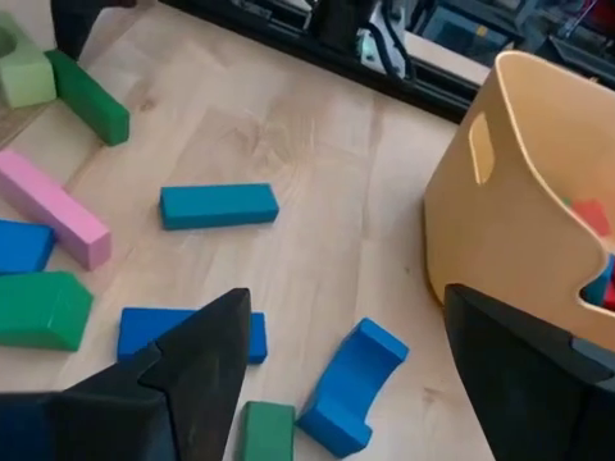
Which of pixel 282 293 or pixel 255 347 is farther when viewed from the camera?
pixel 282 293

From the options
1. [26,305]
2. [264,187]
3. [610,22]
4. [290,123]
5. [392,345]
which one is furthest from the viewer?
[610,22]

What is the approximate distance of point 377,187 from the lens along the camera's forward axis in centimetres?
34.3

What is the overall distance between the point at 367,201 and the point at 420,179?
7.2cm

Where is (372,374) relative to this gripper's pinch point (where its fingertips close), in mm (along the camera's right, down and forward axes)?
(25, 58, 112)

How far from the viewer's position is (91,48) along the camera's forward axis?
0.33 metres

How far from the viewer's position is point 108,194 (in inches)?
9.88

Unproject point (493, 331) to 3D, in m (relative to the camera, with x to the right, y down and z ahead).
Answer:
(0.037, 0.020, 0.082)

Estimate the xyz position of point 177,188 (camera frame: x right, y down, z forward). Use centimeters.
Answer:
(-8.0, -2.6, 25.4)

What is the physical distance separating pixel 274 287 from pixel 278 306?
0.01 m

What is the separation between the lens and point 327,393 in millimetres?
209

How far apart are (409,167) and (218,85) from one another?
18.2 centimetres

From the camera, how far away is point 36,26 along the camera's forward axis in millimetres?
321

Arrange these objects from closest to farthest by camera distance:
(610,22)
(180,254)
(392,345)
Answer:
(392,345) → (180,254) → (610,22)

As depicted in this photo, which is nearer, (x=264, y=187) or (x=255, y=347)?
(x=255, y=347)

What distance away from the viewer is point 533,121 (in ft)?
1.08

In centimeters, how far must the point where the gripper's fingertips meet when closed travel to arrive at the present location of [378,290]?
17.3

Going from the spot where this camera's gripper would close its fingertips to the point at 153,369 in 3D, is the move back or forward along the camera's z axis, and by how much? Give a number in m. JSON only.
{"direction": "back", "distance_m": 0.045}

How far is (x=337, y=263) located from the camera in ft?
0.92

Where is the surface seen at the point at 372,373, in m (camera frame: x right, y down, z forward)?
(0.034, 0.076, 0.221)

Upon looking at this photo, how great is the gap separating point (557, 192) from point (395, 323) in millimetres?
222

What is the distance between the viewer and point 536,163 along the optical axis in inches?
14.04

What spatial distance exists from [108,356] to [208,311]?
137 millimetres

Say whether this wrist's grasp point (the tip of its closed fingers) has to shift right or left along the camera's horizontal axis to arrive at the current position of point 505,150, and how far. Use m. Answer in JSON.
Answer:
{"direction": "right", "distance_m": 0.096}

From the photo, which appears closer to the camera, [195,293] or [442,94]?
[195,293]

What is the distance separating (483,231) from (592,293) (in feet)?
0.39

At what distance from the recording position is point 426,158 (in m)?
0.40
